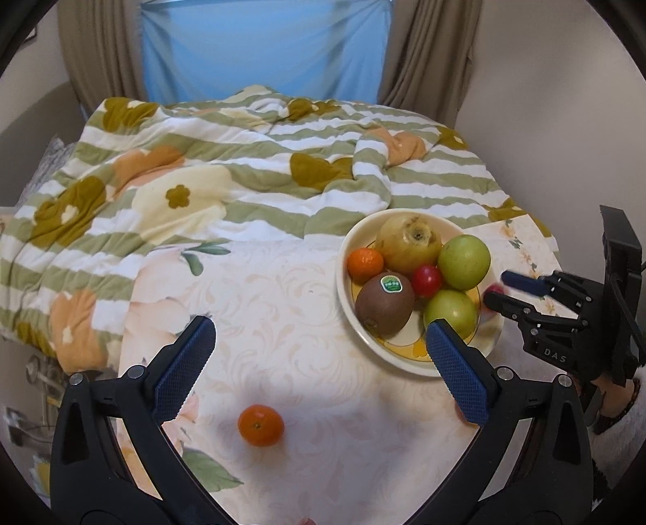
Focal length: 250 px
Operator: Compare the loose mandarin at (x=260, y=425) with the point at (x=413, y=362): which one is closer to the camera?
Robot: the loose mandarin at (x=260, y=425)
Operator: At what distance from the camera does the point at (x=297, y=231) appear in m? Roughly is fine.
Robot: 0.53 m
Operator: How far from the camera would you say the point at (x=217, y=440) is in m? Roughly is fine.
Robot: 0.16 m
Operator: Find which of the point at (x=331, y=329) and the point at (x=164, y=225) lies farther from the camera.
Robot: the point at (x=164, y=225)
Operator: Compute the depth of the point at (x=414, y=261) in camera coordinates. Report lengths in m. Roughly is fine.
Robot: 0.23 m
